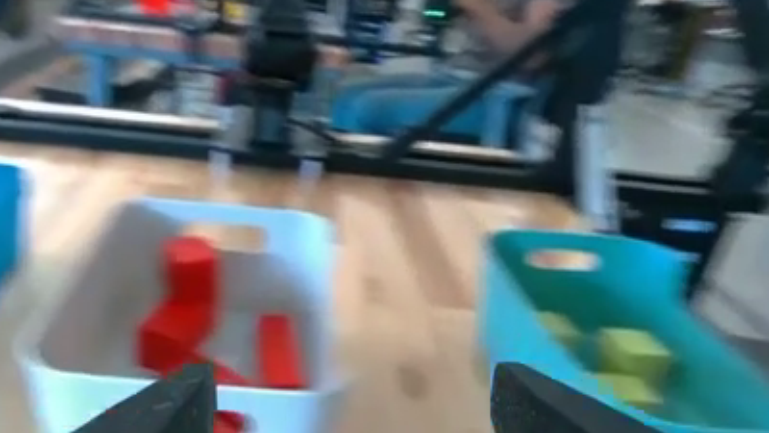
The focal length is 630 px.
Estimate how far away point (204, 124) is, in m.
0.798
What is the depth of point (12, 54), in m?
4.142
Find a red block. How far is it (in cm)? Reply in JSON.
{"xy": [193, 262], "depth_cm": 37.7}
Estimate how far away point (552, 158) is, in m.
0.762
